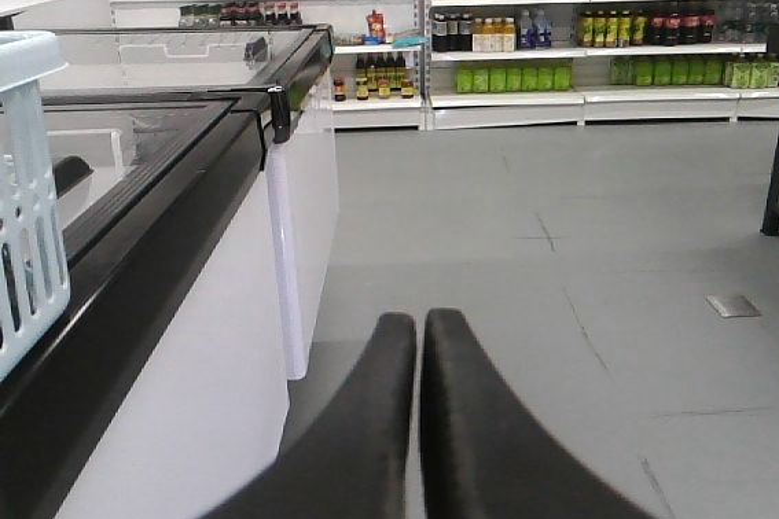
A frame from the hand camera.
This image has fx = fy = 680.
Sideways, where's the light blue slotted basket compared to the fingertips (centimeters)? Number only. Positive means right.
-19.3

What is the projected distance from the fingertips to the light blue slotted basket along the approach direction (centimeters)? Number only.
21.6

